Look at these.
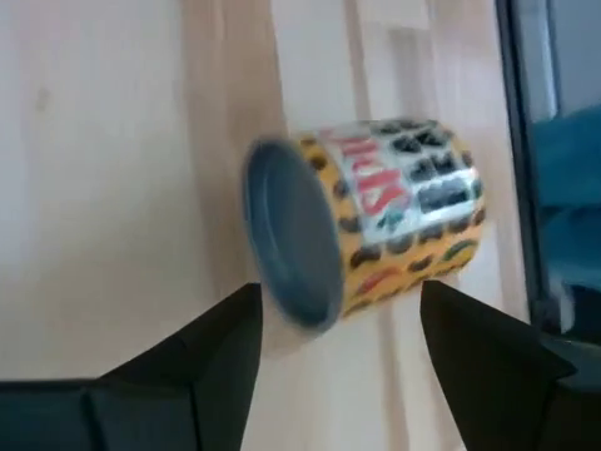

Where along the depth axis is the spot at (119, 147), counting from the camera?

0.141 m

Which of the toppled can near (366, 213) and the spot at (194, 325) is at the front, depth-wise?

the spot at (194, 325)

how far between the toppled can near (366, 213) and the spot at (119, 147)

0.089 m

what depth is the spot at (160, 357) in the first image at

0.065 m

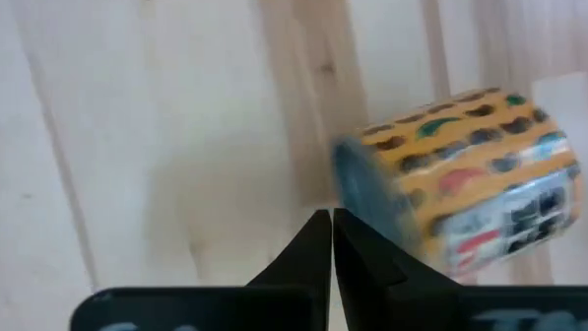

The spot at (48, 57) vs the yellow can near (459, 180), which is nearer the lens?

the yellow can near (459, 180)

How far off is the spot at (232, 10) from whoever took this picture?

0.139 m

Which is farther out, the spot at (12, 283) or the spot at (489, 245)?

the spot at (12, 283)

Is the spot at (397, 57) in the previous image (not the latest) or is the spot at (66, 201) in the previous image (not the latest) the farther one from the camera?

the spot at (397, 57) in the previous image (not the latest)

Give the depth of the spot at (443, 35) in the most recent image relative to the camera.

0.150 m

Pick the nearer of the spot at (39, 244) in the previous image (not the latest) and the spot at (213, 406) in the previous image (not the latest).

the spot at (213, 406) in the previous image (not the latest)

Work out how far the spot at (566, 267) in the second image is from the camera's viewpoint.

0.164 m

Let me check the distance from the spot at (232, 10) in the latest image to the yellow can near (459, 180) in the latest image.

0.114 m

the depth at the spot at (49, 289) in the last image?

0.137 m

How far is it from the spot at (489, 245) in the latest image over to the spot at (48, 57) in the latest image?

0.179 m

